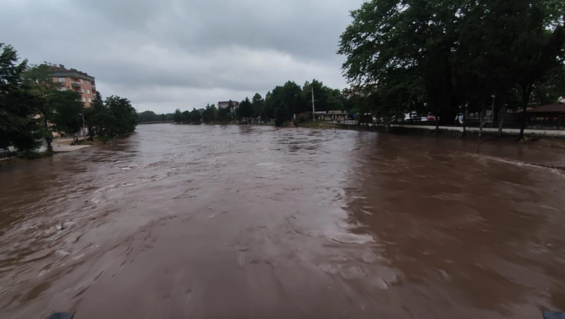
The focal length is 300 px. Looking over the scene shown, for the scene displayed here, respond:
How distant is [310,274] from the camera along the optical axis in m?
4.36

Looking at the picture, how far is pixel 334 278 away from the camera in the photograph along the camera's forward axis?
4242mm

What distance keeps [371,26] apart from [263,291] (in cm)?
2873

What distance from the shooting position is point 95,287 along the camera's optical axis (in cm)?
421

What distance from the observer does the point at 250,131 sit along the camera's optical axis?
5466 cm

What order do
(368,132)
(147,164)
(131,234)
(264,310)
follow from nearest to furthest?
1. (264,310)
2. (131,234)
3. (147,164)
4. (368,132)

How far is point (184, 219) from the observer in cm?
694

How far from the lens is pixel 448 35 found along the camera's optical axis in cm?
2177

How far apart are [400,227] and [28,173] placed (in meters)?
18.1

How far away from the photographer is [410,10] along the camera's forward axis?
79.3ft

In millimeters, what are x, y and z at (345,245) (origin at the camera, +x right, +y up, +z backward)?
(1124, -1530, -5242)

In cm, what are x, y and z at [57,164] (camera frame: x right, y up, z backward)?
(-1386, -32, -1820)

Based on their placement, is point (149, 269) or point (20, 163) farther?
point (20, 163)

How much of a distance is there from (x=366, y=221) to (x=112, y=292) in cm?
477

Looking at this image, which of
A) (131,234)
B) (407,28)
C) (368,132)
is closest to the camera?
(131,234)

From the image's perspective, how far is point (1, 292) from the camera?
4.20 meters

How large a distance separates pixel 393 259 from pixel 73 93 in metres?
37.7

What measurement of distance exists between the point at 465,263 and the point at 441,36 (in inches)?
901

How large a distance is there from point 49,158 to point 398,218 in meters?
24.3

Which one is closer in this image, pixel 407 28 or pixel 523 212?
pixel 523 212

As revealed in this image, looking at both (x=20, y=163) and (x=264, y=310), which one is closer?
(x=264, y=310)

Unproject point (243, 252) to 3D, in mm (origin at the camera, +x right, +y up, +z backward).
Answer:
(-682, -1600, -5105)

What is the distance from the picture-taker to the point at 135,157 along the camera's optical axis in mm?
20688
